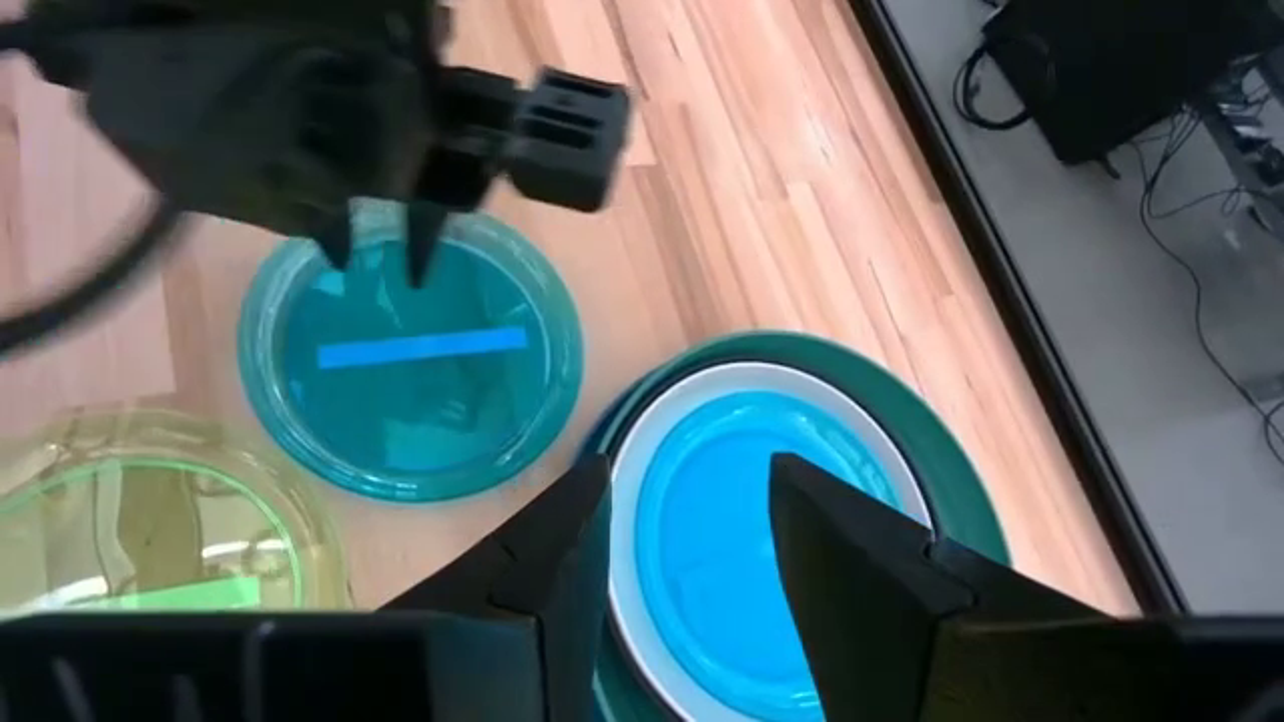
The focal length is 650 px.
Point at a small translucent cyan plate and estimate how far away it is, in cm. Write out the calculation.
Pixel: (412, 372)
Edges: (237, 333), (583, 376)
Span in the image = sqrt((583 - 237)^2 + (376 - 333)^2) = 349 px
True span: about 16.3 cm
Depth = focal length * true span / span in the image = 650 * 16.3 / 349 = 30.4 cm
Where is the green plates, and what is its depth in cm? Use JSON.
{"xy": [149, 532], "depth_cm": 25.1}
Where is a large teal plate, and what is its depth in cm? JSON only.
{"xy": [913, 452], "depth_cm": 36.3}
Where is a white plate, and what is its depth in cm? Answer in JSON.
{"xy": [632, 582], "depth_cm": 27.9}
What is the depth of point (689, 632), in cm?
29.0
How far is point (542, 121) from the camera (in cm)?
19.9
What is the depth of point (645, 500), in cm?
30.4
